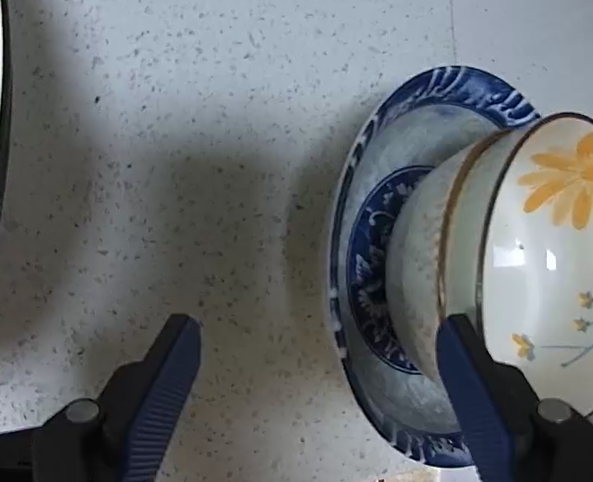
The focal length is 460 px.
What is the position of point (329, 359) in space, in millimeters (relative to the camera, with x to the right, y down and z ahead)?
(14, 51, 192)

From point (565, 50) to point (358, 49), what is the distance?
0.843ft

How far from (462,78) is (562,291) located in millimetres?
112

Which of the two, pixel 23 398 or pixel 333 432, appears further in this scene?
pixel 333 432

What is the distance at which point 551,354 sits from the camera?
0.186 metres

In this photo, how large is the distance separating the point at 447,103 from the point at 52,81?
0.542ft

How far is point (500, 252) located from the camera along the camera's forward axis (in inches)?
8.01

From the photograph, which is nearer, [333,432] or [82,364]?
[82,364]

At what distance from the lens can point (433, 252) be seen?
144 millimetres

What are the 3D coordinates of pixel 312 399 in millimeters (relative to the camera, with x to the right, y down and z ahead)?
(6, 68, 187)

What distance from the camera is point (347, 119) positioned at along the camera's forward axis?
0.203 m

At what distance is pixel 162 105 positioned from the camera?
161 mm

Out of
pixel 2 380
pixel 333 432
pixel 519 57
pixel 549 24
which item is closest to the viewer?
pixel 2 380

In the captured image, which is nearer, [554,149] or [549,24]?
[554,149]

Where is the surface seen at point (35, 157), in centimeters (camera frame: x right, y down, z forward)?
(-9.1, -2.7, 13.8)

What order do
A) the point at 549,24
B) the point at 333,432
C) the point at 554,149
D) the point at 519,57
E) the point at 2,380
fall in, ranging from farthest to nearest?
the point at 549,24
the point at 519,57
the point at 333,432
the point at 554,149
the point at 2,380

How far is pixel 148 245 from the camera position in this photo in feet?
0.518

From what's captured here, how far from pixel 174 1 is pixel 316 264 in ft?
0.412

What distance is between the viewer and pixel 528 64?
29.5 centimetres

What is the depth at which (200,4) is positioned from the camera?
16.9 cm

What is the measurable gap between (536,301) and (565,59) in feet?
0.861

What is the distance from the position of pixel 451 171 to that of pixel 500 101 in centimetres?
7.7

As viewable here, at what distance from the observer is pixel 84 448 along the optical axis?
6.9cm
